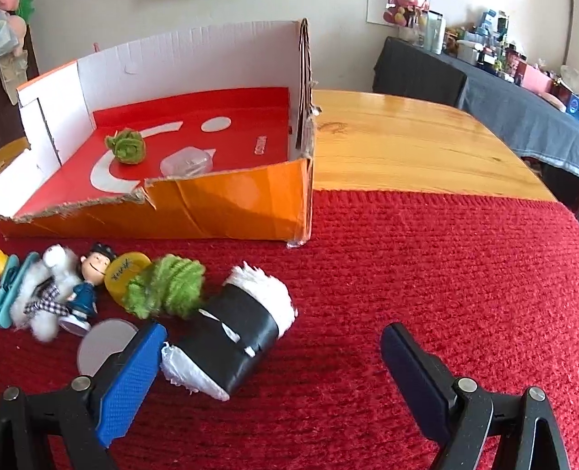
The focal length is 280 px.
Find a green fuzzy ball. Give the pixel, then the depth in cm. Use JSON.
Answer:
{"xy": [127, 146], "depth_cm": 25.6}

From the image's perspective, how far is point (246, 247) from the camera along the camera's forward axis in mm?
185

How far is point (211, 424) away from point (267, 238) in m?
0.12

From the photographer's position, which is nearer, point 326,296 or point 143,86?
point 326,296

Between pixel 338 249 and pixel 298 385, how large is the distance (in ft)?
0.31

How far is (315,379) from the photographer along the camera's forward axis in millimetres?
129

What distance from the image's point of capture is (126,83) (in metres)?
0.30

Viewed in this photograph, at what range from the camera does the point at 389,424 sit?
0.11 meters

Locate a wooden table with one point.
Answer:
(411, 138)

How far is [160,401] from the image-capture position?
0.371ft

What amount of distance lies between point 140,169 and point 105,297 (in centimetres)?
15.8

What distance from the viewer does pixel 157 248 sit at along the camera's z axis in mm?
181

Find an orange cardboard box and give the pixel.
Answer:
(229,202)

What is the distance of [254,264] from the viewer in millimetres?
176

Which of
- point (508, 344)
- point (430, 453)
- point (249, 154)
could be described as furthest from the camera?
point (249, 154)

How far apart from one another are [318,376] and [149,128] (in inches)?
13.71

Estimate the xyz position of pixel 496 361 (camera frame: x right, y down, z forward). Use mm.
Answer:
(136, 79, 132)

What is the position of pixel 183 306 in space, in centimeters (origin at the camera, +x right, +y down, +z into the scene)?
(-5.2, 3.5, 12.9)

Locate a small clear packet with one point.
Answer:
[188,162]

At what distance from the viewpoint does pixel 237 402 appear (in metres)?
0.12

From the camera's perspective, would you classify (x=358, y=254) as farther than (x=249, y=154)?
No
